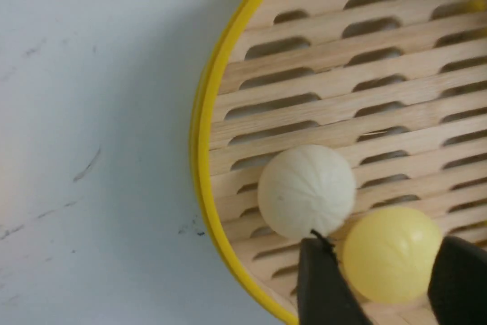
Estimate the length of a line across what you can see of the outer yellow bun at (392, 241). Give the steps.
Physical size ≈ 5.7 cm
Edges: (375, 301), (403, 207)
Size in the image = √((403 − 375)² + (301 − 207)²) = 98 px
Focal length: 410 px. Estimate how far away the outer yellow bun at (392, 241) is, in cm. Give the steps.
Depth = focal length × physical size / size in the image = 410 × 5.7 / 98 = 23.8 cm
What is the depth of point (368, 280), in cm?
23.9
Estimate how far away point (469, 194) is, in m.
0.265
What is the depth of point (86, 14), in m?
0.249
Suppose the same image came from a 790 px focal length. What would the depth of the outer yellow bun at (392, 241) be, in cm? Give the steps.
Depth = focal length × physical size / size in the image = 790 × 5.7 / 98 = 45.9 cm
